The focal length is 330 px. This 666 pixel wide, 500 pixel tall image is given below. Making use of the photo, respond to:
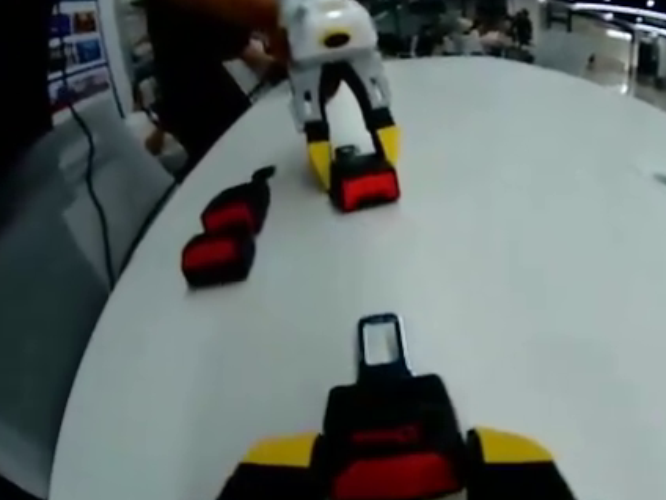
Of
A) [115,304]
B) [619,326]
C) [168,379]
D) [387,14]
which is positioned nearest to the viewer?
[619,326]

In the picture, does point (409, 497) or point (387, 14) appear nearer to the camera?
point (409, 497)

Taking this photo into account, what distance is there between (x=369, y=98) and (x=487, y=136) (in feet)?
0.61

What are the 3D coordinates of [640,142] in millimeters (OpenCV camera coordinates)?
(481, -201, 345)

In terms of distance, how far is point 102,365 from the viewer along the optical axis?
0.632 ft

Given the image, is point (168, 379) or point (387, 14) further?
point (387, 14)

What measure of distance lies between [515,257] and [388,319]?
0.329 feet

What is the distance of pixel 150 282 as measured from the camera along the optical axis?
261 millimetres

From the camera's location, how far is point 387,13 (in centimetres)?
450.2

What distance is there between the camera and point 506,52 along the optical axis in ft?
12.93

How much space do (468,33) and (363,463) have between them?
5.71m

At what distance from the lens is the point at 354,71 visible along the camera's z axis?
0.29 m

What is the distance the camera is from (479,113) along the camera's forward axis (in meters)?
0.47

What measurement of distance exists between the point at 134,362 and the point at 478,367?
21.4 cm

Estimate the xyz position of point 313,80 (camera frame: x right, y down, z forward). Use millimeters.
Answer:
(-23, -161, 288)

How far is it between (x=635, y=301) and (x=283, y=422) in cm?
21.6

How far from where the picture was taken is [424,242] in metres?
0.22

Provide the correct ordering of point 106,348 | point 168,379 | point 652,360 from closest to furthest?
1. point 652,360
2. point 168,379
3. point 106,348

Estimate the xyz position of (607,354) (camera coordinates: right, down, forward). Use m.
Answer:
(0.139, 0.050, 0.121)

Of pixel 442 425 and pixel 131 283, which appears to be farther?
pixel 131 283

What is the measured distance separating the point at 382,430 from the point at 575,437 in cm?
8.8

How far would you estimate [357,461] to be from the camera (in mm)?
91

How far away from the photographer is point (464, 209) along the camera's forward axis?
9.75 inches
